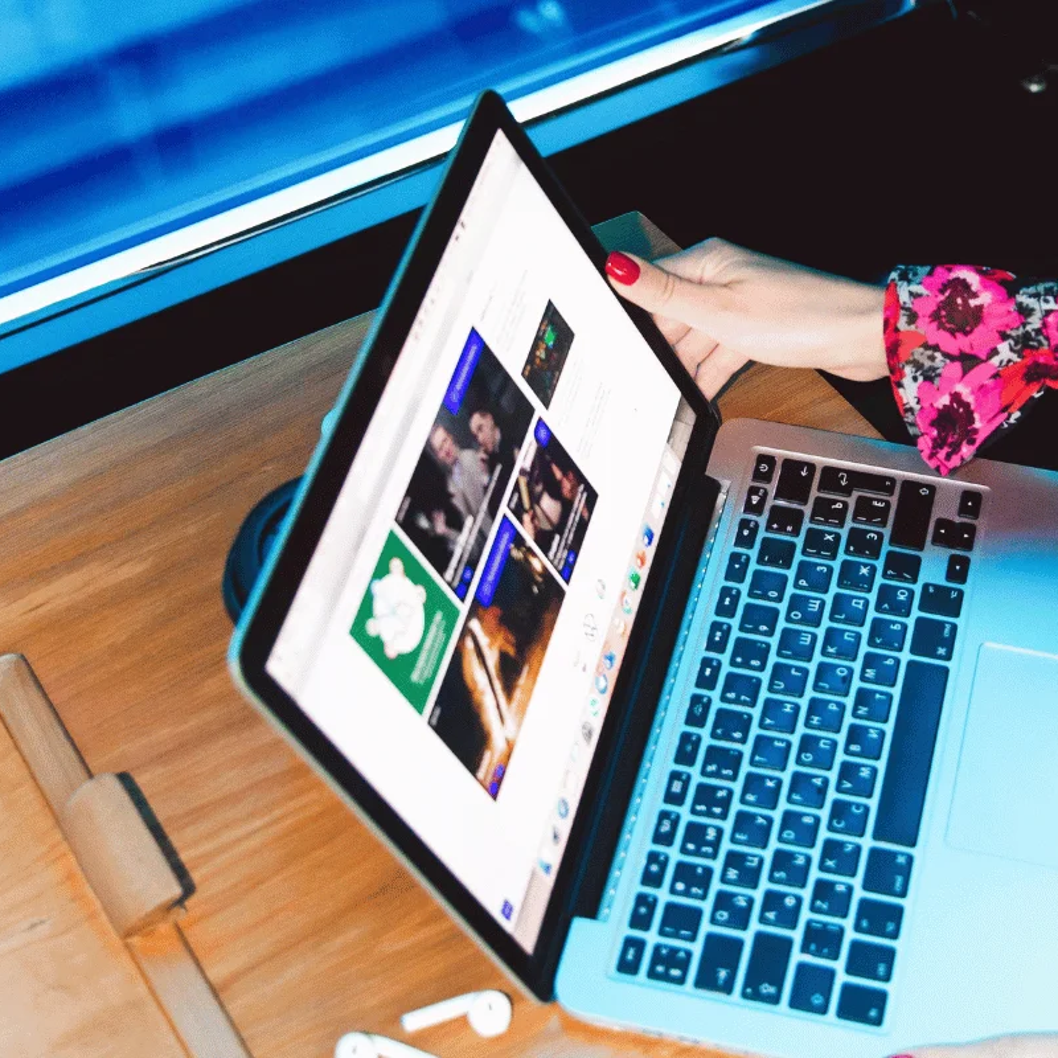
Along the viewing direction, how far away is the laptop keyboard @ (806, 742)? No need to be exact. 81 cm
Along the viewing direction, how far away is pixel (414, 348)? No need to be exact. 72 cm
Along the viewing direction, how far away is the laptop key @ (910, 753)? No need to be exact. 80 cm
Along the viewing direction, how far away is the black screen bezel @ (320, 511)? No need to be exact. 67 cm
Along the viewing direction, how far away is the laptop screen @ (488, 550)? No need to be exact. 75 cm
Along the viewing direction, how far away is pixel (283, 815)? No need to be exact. 82 cm
